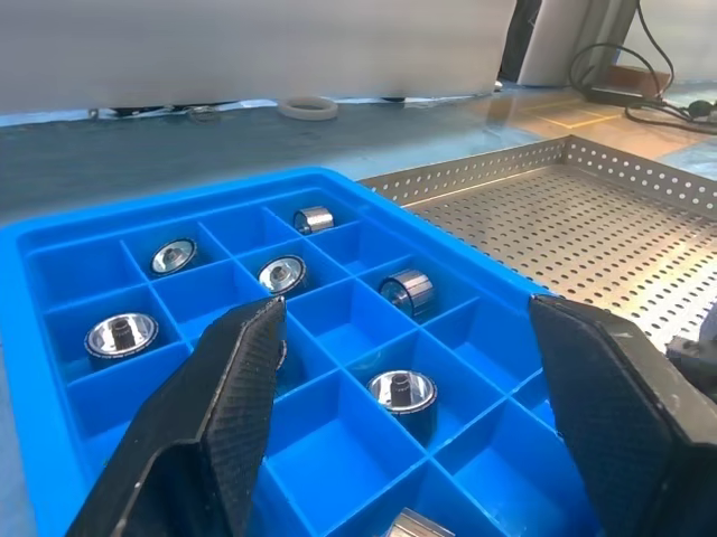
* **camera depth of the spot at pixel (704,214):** 50.6 centimeters
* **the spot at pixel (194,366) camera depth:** 7.2 centimeters
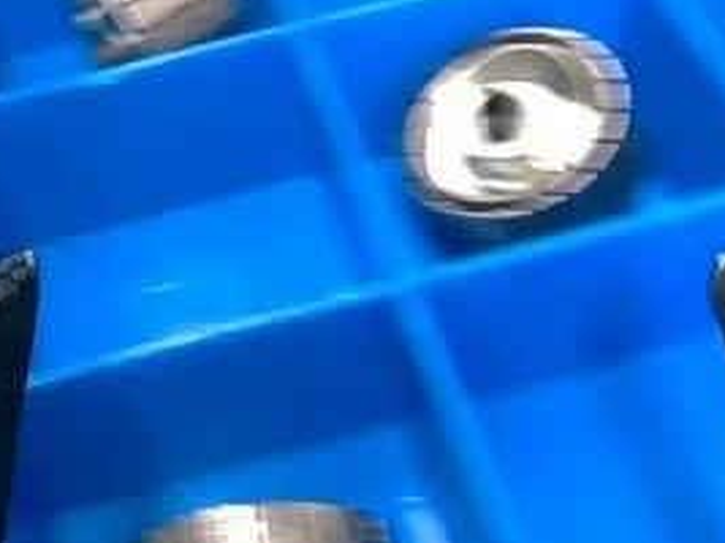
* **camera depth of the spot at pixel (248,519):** 12.3 centimeters
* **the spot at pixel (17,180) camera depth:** 15.5 centimeters
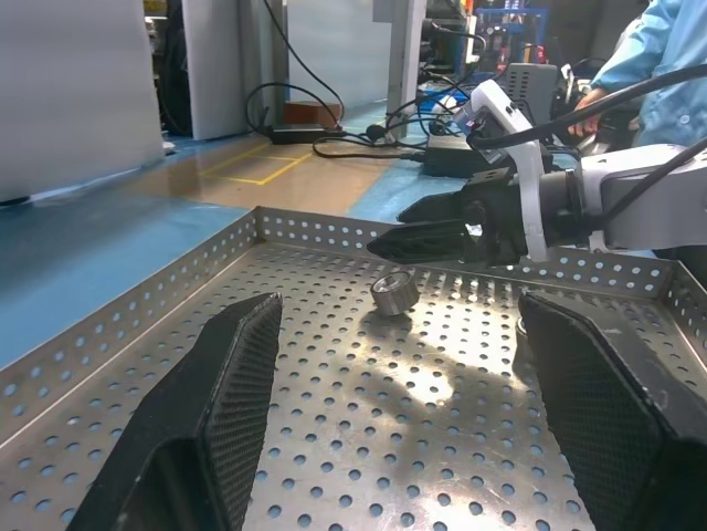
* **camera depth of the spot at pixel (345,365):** 28.8 centimeters
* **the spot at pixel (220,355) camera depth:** 7.3 centimeters
